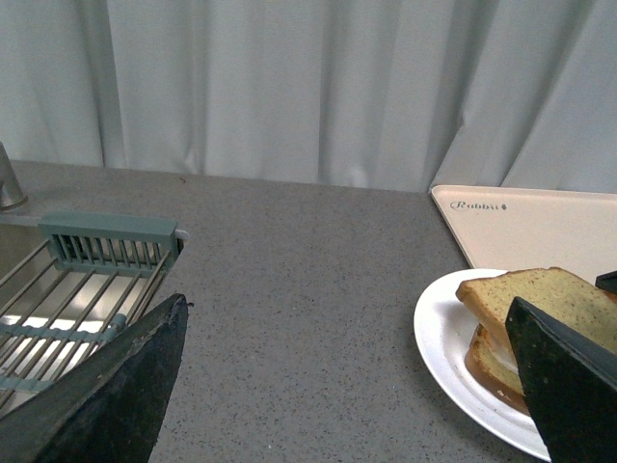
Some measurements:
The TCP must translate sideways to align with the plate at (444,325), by 5.3 in right.
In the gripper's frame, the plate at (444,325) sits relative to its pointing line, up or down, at 8.3 in down.
